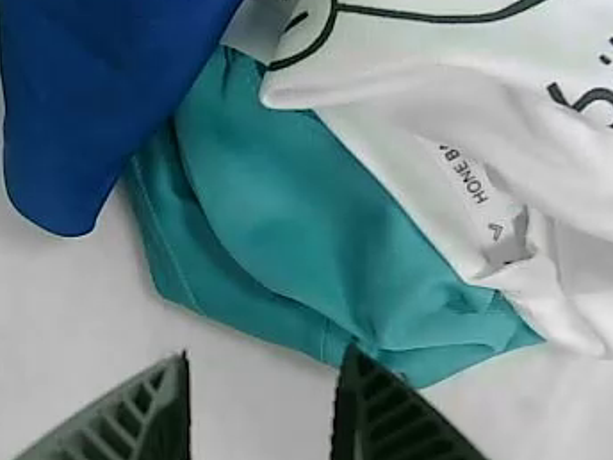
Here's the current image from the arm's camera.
Input: distance from camera to the teal shirt seen at <289, 232>?
Output: 255 mm
Input: Which one is deeper in the image, pixel <556, 95> or pixel <88, 164>?
Output: Pixel <88, 164>
Input: Let me know the depth of pixel <530, 84>.
Output: 184 mm
Input: Range to pixel <250, 437>?
Output: 289 mm
Input: Which is nearer in depth, pixel <271, 95> or pixel <485, 259>?
Output: Pixel <271, 95>
Input: Given 100 mm, is pixel <54, 9> nearer the camera than that? (yes/no)
Output: No
Input: Give an estimate of the distance between pixel <250, 437> and the teal shirt seen at <289, 232>.
Output: 83 mm
Input: Any idea how far pixel <54, 9> is from pixel <485, 259>?
Output: 147 mm
